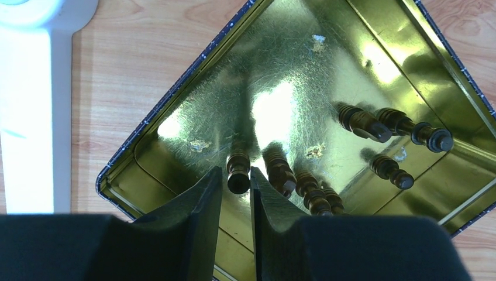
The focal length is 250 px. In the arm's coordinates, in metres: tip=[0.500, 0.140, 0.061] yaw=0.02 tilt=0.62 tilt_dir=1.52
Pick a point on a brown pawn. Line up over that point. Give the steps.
Brown pawn: pixel (316, 203)
Spot straight below the gripper: (235, 172)
Error right in the picture ≈ 0.049 m
Error up in the picture ≈ -0.020 m
Picture right, in the arm's axes = (cos(yaw), sin(yaw)) = (cos(0.02), sin(0.02)) = (1.000, 0.020)
Picture up, in the arm's axes = (-sin(yaw), cos(yaw)) = (-0.020, 1.000)
Move = error right * picture right + error up * picture up = 0.049 * (1.000, 0.020) + (-0.020) * (-0.020, 1.000) = (0.049, -0.019) m
New position = tip + move = (0.500, 0.140) + (0.049, -0.019) = (0.549, 0.121) m
Length of the move = sqrt(0.049^2 + (-0.019)^2) = 0.053 m
Lined up to begin with (within 0.02 m)? 0.053 >= 0.02, so no
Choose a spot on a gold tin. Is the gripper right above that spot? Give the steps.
Gold tin: pixel (303, 55)
Spot straight below the gripper: (235, 172)
Error right in the picture ≈ 0.044 m
Error up in the picture ≈ 0.068 m
Picture right, in the arm's axes = (cos(yaw), sin(yaw)) = (cos(0.02), sin(0.02)) = (1.000, 0.020)
Picture up, in the arm's axes = (-sin(yaw), cos(yaw)) = (-0.020, 1.000)
Move = error right * picture right + error up * picture up = 0.044 * (1.000, 0.020) + 0.068 * (-0.020, 1.000) = (0.043, 0.069) m
New position = tip + move = (0.500, 0.140) + (0.043, 0.069) = (0.543, 0.209) m
Length of the move = sqrt(0.043^2 + 0.069^2) = 0.081 m
Lined up (within 0.02 m)? 0.081 >= 0.02, so no
